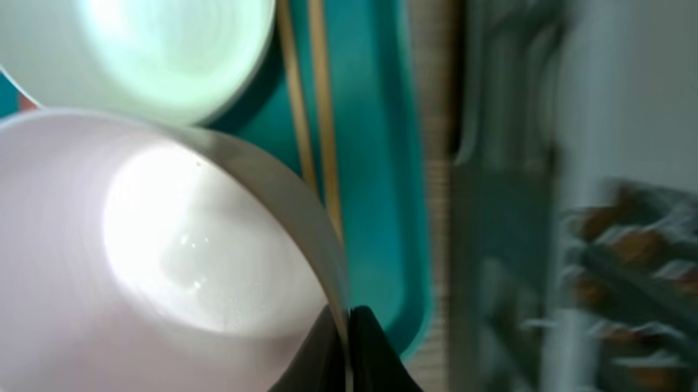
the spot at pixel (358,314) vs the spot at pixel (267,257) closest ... The spot at pixel (358,314).
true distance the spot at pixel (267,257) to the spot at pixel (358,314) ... 4.8 cm.
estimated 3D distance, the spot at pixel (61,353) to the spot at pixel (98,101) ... 10.5 cm.
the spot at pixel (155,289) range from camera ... 13.2 cm.
